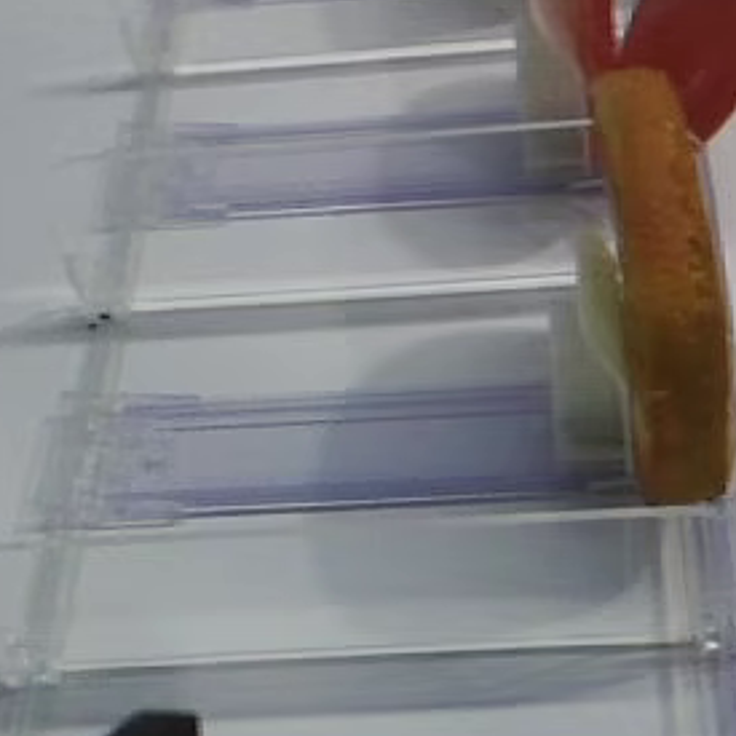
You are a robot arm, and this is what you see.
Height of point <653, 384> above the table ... 2.8 inches
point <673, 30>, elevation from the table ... 1.6 inches
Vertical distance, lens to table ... 11.1 inches
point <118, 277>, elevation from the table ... 0.0 inches
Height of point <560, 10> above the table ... 2.3 inches
